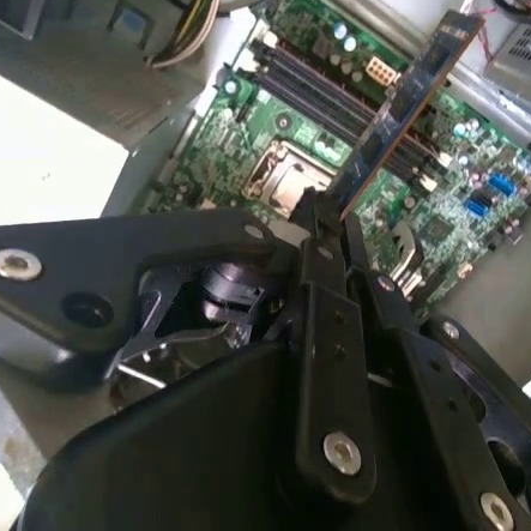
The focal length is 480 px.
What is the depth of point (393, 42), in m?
0.33
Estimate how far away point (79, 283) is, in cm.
7.2
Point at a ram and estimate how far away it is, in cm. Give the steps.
Location: (411, 92)
Opposite edges: (334, 199), (468, 14)
Apparent span = √((468 - 334)² + (199 - 14)²) = 228 px
Physical span ≈ 6.9 cm
Distance from the camera = focal length × physical span / apparent span = 480 × 6.9 / 228 = 14.5 cm
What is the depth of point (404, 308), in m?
0.12
